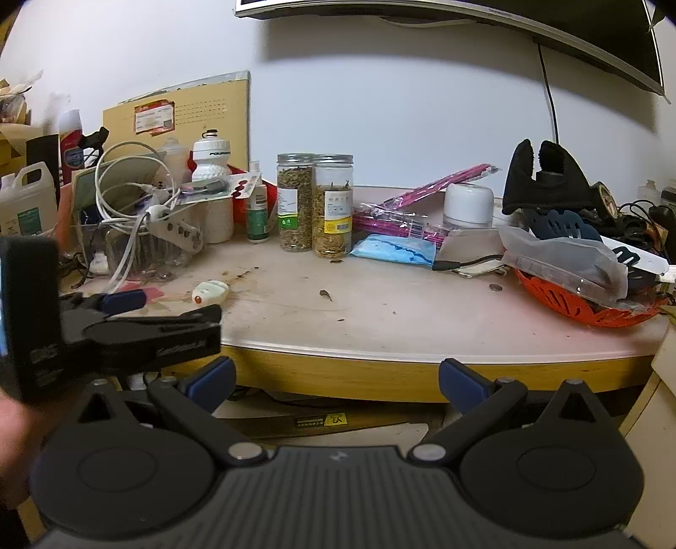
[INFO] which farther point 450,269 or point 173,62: Point 173,62
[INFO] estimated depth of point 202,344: 18 centimetres
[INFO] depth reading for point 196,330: 18 centimetres
